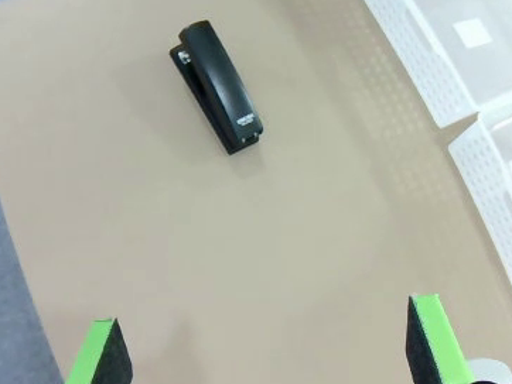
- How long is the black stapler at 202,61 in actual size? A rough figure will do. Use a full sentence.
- Judging from the image, the black stapler at 202,61 is about 12 centimeters long.
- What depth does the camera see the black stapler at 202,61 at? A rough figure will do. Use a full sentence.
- Seen from the camera, the black stapler at 202,61 lies at a depth of 44 centimeters.
